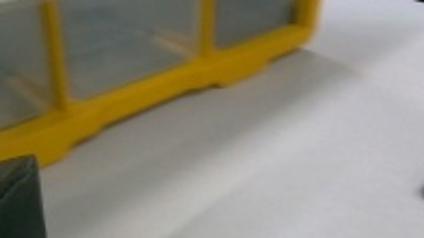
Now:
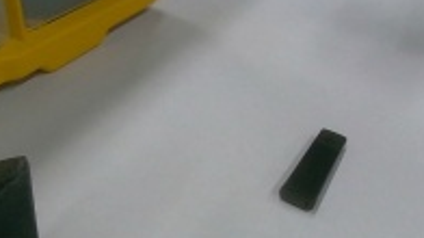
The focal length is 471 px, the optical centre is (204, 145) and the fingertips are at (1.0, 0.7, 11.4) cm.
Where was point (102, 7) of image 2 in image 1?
[265, 42]
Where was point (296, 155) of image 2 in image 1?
out of view
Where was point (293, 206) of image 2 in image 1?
out of view
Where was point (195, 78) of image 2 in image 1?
[344, 102]
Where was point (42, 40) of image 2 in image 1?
[221, 59]
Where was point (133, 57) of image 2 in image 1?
[288, 83]
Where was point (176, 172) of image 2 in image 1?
[329, 167]
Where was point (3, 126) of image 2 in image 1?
[186, 121]
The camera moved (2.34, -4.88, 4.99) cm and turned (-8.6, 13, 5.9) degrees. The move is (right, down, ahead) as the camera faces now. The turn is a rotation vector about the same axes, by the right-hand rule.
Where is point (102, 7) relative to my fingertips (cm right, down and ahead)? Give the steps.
Match in image 1: (265, 42)
Lens distortion: small
With the camera's turn undone = (265, 42) rotated by (8.6, -13, -5.9) degrees = (143, -36)
Parallax in y = -36 − 7 = -43 px
Pixels from centre = -36 − 145 = -181 px
Depth = (focal length × move down − pixels from centre × move ahead) ÷ parallax = (471 × (-4.88) − (-181) × 4.99) ÷ (-43) = (-2298.48 − (-903.19)) ÷ (-43) = -1395.29 ÷ (-43) = 32.4 cm
Right of the camera = (x − centre x) × depth ÷ focal length = (102 − 204) × 32.4 ÷ 471 = -7.0 cm
Down from the camera = (y − centre y) × depth ÷ focal length = (7 − 145) × 32.4 ÷ 471 = -9.5 cm
Offset = (right, down, depth) − fingertips = (-7.0, -9.5, 32.4) − (1.0, 0.7, 11.4) = (-8.0, -10.2, 21.0) cm
If I closed now, would that point be between the fingertips? no
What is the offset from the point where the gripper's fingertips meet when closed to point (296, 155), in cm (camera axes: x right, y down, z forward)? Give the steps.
Match in image 1: out of view, so can't triangulate
Estimated depth ≈ 26.5 cm
Right of the camera = (x − centre x) × depth ÷ focal length = (296 − 204) × 26.5 ÷ 471 = 5.2 cm
Down from the camera = (y − centre y) × depth ÷ focal length = (155 − 145) × 26.5 ÷ 471 = 0.6 cm
Offset = (right, down, depth) − fingertips = (5.2, 0.6, 26.5) − (1.0, 0.7, 11.4) = (4.2, -0.1, 15.1) cm
If I closed now, would that point be between the fingertips? no
